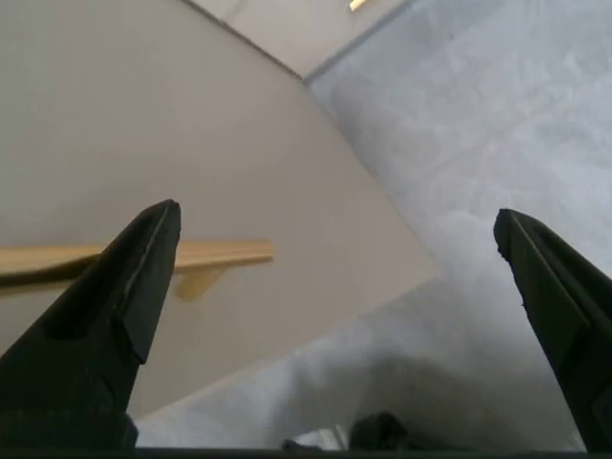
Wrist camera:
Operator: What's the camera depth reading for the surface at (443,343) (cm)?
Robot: ~68.3 cm
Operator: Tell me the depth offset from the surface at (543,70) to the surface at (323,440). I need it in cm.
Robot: ~16.0 cm
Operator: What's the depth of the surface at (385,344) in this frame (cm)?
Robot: ~72.9 cm
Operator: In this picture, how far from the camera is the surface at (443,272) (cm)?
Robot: ~68.7 cm
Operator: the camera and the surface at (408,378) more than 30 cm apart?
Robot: yep
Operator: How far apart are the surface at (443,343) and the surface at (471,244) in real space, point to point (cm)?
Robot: ~17.0 cm
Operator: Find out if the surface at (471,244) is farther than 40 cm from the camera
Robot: yep
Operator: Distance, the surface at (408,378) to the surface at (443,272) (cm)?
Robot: ~19.2 cm
